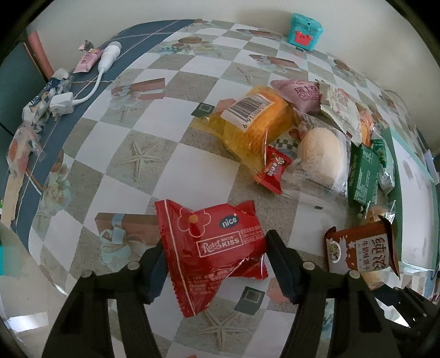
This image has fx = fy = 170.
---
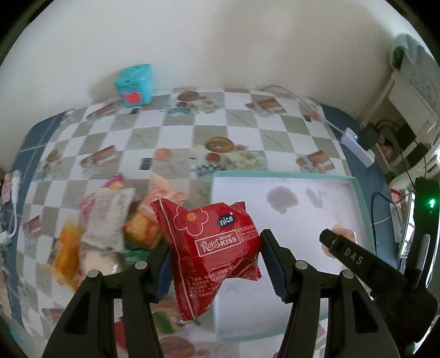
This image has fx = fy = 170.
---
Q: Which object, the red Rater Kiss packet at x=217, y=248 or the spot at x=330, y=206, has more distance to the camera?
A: The spot at x=330, y=206
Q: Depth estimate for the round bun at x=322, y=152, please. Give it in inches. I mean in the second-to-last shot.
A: 5.0 inches
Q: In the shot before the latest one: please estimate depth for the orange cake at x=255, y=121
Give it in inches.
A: 4.8 inches
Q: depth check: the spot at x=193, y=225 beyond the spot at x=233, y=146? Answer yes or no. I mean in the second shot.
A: No
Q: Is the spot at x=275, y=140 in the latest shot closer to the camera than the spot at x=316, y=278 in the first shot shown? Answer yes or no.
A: No
